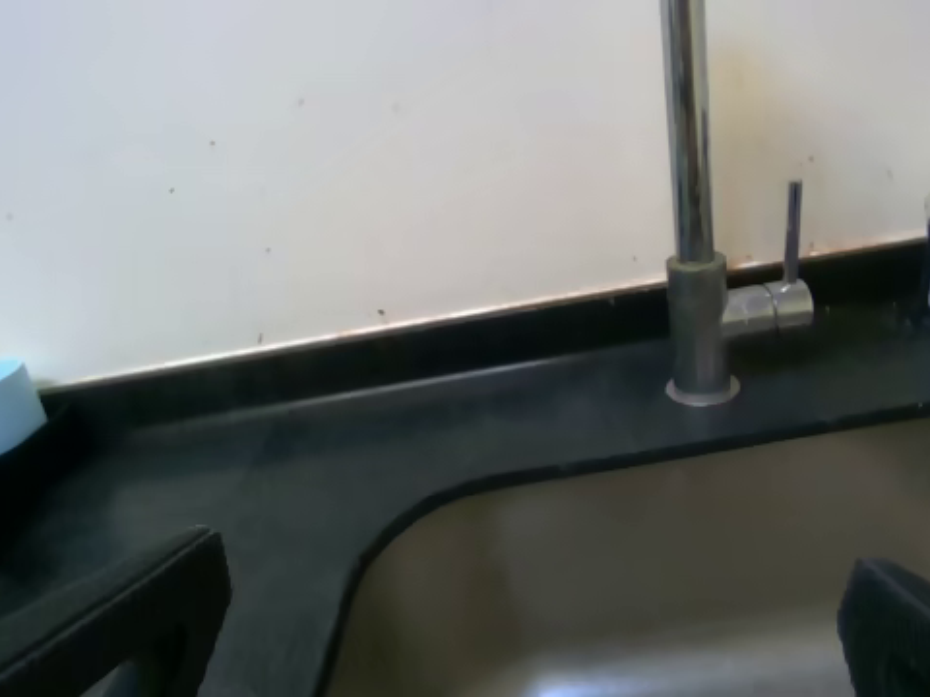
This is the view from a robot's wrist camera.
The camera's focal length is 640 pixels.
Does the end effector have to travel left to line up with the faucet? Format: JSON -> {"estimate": false}
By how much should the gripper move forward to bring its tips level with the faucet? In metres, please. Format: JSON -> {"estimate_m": 0.305}
